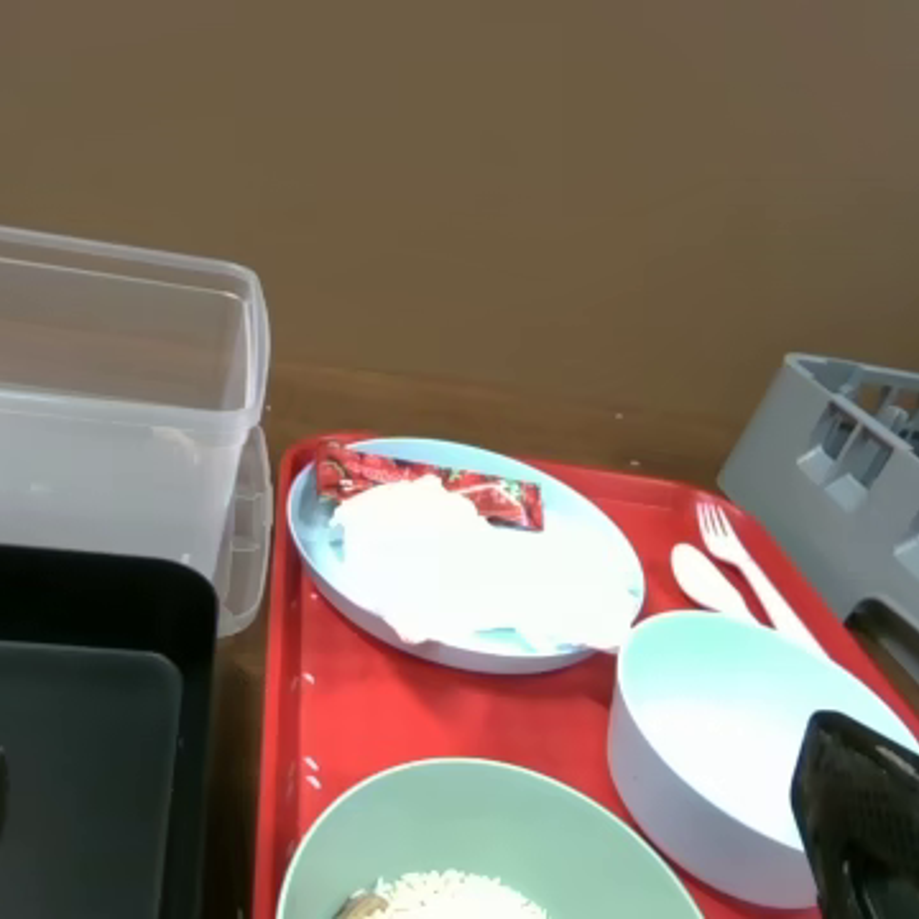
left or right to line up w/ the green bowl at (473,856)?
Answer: right
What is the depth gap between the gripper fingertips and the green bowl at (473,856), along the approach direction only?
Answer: about 10.7 cm
